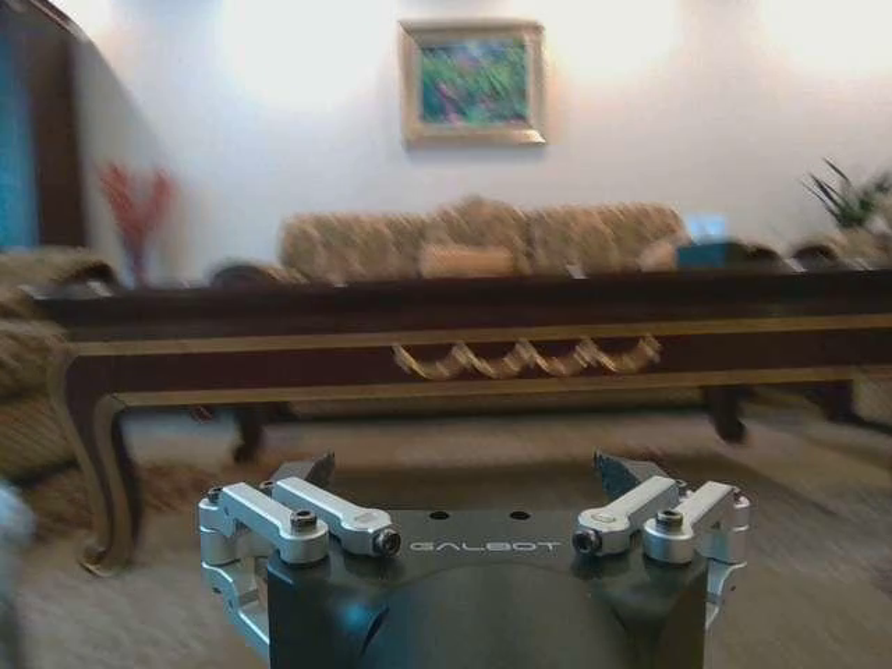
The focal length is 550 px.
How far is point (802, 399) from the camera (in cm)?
235.9
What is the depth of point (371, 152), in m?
3.041
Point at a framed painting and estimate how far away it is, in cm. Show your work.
Position in the image: (471, 73)
Edges: (404, 83), (543, 82)
Apparent size = sqrt((543 - 404)^2 + (83 - 82)^2) = 139 px
Real size: about 77.3 cm
Depth = focal length * real size / apparent size = 550 * 77.3 / 139 = 305.9 cm
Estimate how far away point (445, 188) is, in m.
3.052
